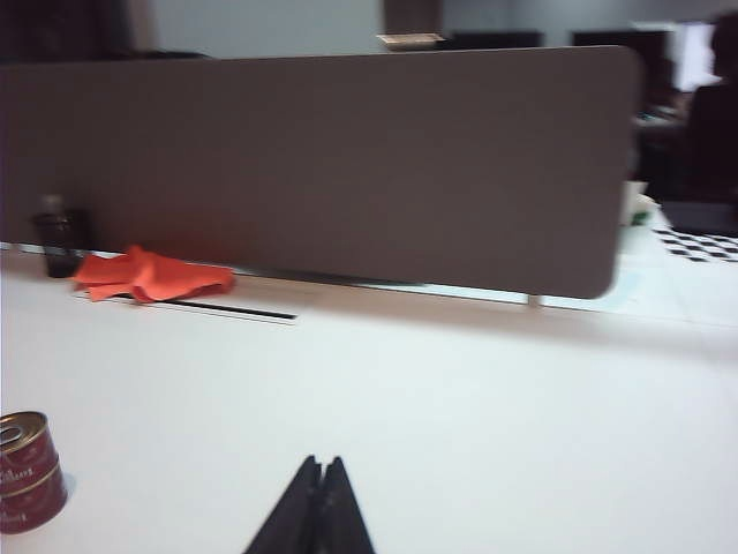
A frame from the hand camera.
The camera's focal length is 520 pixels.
Operator: Depth of the stacked cans from the viewer? Answer in cm. Digits only.
Robot: 39.0
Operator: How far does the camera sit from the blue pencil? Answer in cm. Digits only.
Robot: Blue pencil not visible
